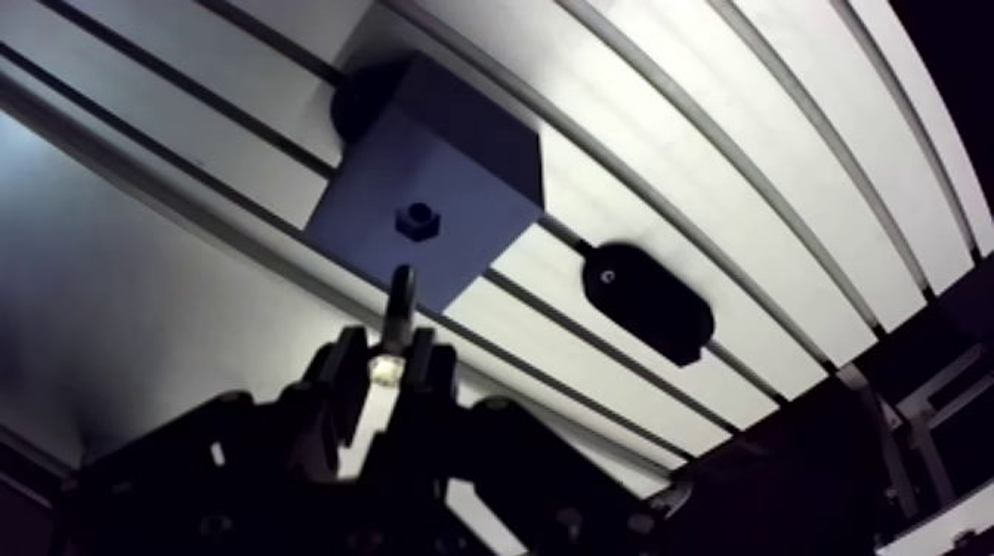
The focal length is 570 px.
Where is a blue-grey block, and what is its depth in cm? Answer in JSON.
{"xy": [443, 156], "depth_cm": 21.0}
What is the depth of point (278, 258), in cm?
33.7
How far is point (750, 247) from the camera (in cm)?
31.4
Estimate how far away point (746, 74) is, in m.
0.245
